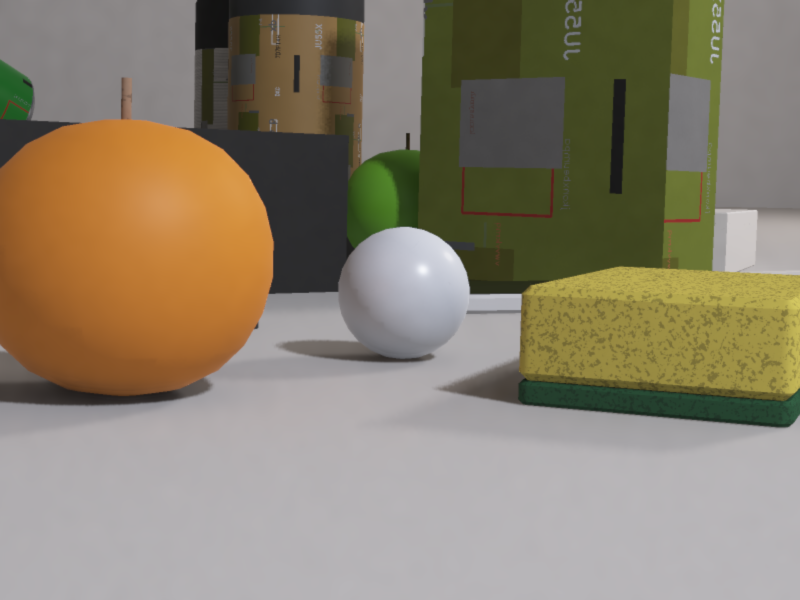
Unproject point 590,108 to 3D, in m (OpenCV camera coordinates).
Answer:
(0.098, -0.098, 0.690)

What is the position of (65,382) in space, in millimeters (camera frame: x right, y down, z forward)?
(-78, 19, 314)

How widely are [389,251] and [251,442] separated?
0.424ft

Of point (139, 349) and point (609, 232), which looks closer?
point (139, 349)

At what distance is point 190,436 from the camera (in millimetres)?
279

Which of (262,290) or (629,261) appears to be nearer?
(262,290)

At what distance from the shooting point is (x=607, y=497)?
0.233 meters

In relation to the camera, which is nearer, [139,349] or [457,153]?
[139,349]

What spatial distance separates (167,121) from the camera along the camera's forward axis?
11.659 ft

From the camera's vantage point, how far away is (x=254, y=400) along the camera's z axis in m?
0.326

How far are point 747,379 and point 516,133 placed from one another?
1.396ft

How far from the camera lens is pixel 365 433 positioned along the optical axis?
0.287m

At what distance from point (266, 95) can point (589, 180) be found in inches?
9.58

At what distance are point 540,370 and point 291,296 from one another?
30.3cm

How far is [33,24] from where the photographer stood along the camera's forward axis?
134.44 inches

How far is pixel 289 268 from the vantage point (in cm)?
63.2

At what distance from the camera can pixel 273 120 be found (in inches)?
33.13

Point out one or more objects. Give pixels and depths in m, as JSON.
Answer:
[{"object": "ball", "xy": [403, 293], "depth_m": 0.388}]
